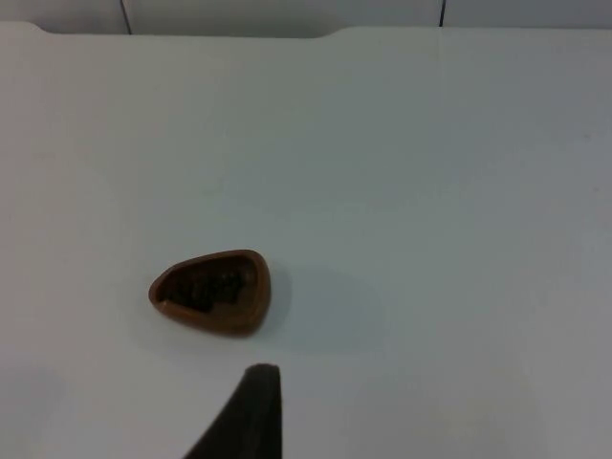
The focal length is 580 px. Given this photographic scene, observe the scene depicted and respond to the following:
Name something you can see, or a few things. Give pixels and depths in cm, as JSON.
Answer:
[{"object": "cup", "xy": [212, 291], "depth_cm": 46.8}]

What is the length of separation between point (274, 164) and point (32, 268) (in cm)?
23.8

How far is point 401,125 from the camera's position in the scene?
0.607 metres

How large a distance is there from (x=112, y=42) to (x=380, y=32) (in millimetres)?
332

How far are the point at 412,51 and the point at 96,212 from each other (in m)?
0.407

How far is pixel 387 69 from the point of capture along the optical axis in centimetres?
67.1

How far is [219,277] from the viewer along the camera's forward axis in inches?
18.55

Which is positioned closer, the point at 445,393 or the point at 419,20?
the point at 445,393

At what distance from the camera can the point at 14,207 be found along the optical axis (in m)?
0.550

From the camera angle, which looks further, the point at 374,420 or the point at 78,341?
the point at 78,341

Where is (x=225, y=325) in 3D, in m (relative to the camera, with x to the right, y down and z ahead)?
(-0.060, 0.060, 0.436)

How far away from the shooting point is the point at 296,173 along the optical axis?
566mm

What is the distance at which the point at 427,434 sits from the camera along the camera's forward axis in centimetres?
39.5

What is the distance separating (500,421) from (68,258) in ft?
1.215

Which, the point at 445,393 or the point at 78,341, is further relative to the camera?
the point at 78,341

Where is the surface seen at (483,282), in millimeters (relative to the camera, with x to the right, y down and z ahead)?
(145, 29, 474)

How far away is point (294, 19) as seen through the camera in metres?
0.726

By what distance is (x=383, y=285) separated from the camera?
18.74 inches
